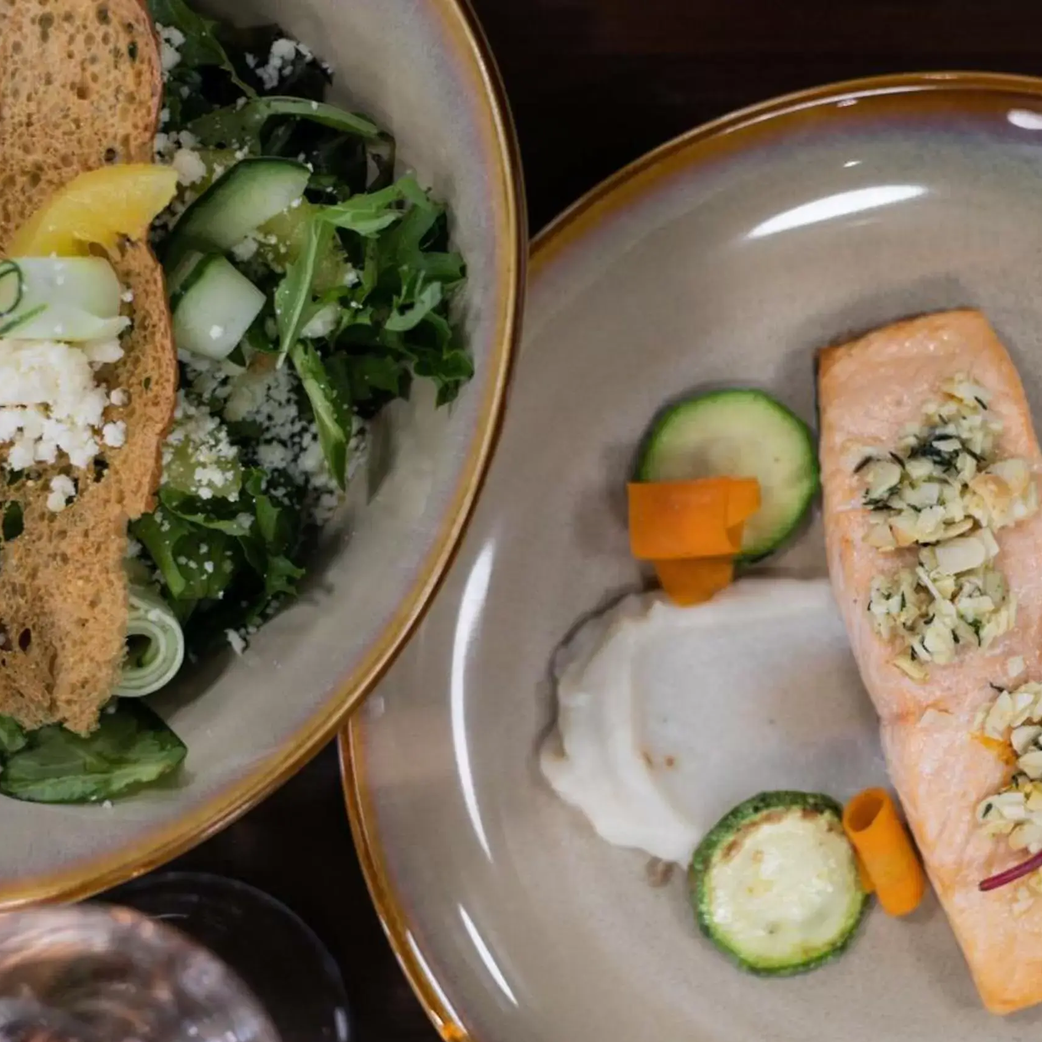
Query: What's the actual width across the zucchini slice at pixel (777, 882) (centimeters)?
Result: 4.2 centimeters
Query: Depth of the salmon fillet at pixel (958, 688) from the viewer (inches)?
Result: 14.1 inches
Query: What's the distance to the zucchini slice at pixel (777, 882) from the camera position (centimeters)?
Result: 36.5 centimeters
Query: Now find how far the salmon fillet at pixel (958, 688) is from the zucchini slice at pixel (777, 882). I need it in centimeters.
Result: 6.1 centimeters
